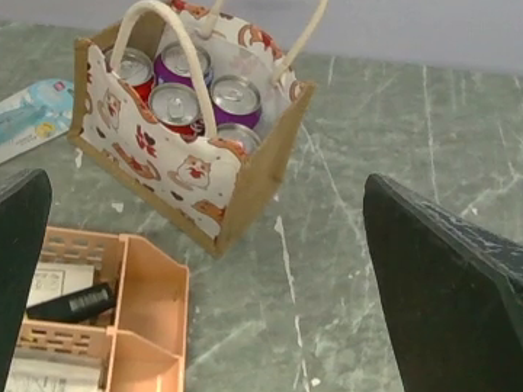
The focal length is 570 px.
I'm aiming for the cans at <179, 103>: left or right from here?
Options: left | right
left
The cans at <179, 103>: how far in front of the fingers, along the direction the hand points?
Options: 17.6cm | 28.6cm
28.6cm
